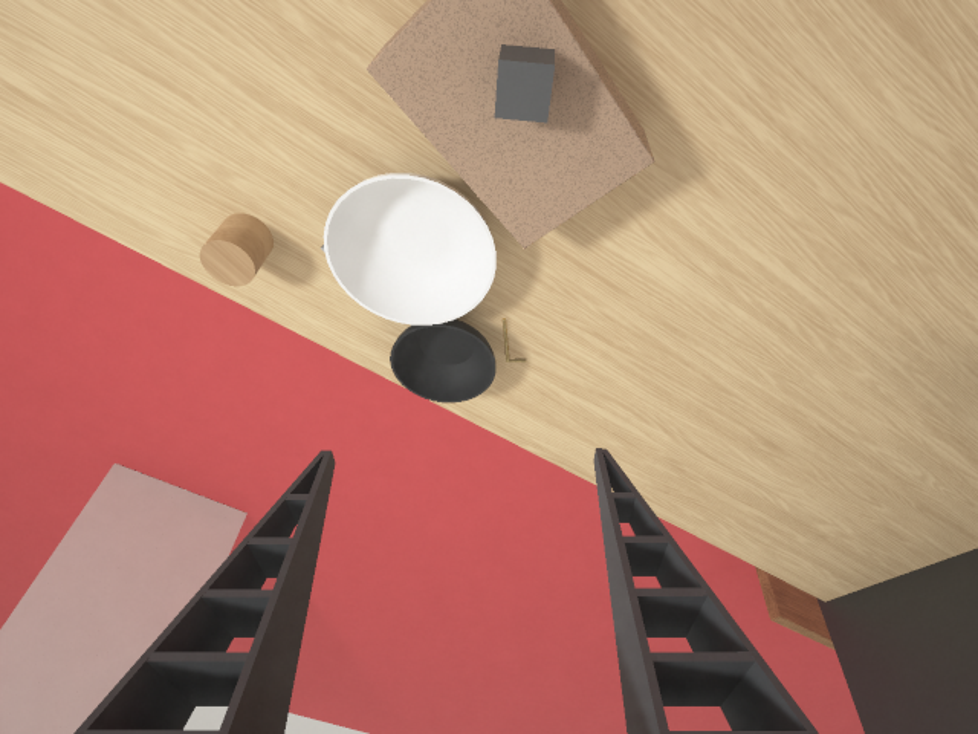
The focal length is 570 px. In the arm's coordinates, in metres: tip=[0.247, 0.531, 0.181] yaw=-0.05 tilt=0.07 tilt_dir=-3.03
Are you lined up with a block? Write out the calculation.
Block: at (524, 83)
Where the gripper would land: (509, 105)
Error right in the picture ≈ 0.009 m
Error up in the picture ≈ 0.012 m
Picture right, in the arm's axes = (cos(yaw), sin(yaw)) = (cos(-0.05), sin(-0.05)) = (0.999, -0.050)
Picture up, in the arm's axes = (-sin(yaw), cos(yaw)) = (0.050, 0.999)
Move = error right × picture right + error up × picture up = 0.009 × (0.999, -0.050) + 0.012 × (0.050, 0.999) = (0.010, 0.012) m
Target = tip + move = (0.247, 0.531) + (0.010, 0.012) = (0.257, 0.543) m
Distance to move = √(0.010² + 0.012²) = 0.016 m
Lined up (within 0.02 m)? 0.016 < 0.02, so yes
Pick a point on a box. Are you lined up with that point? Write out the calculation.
Box: at (511, 153)
Where the gripper would land: (509, 105)
Error right in the picture ≈ -0.001 m
Error up in the picture ≈ -0.046 m
Picture right, in the arm's axes = (cos(yaw), sin(yaw)) = (cos(-0.05), sin(-0.05)) = (0.999, -0.050)
Picture up, in the arm's axes = (-sin(yaw), cos(yaw)) = (0.050, 0.999)
Move = error right × picture right + error up × picture up = -0.001 × (0.999, -0.050) + (-0.046) × (0.050, 0.999) = (-0.003, -0.046) m
Target = tip + move = (0.247, 0.531) + (-0.003, -0.046) = (0.244, 0.485) m
Distance to move = √((-0.003)² + (-0.046)²) = 0.046 m
Lined up (within 0.02 m)? 0.046 ≥ 0.02, so no
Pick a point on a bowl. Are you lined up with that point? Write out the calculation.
Bowl: at (410, 248)
Where the gripper would land: (509, 105)
Error right in the picture ≈ -0.098 m
Error up in the picture ≈ -0.164 m
Picture right, in the arm's axes = (cos(yaw), sin(yaw)) = (cos(-0.05), sin(-0.05)) = (0.999, -0.050)
Picture up, in the arm's axes = (-sin(yaw), cos(yaw)) = (0.050, 0.999)
Move = error right × picture right + error up × picture up = -0.098 × (0.999, -0.050) + (-0.164) × (0.050, 0.999) = (-0.106, -0.159) m
Target = tip + move = (0.247, 0.531) + (-0.106, -0.159) = (0.141, 0.372) m
Distance to move = √((-0.106)² + (-0.159)²) = 0.191 m
Lined up (within 0.02 m)? 0.191 ≥ 0.02, so no
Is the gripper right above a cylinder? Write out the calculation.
Cylinder: at (237, 250)
Where the gripper would land: (509, 105)
Error right in the picture ≈ -0.244 m
Error up in the picture ≈ -0.142 m
Picture right, in the arm's axes = (cos(yaw), sin(yaw)) = (cos(-0.05), sin(-0.05)) = (0.999, -0.050)
Picture up, in the arm's axes = (-sin(yaw), cos(yaw)) = (0.050, 0.999)
Move = error right × picture right + error up × picture up = -0.244 × (0.999, -0.050) + (-0.142) × (0.050, 0.999) = (-0.251, -0.130) m
Target = tip + move = (0.247, 0.531) + (-0.251, -0.130) = (-0.004, 0.401) m
Distance to move = √((-0.251)² + (-0.130)²) = 0.283 m
Lined up (within 0.02 m)? 0.283 ≥ 0.02, so no
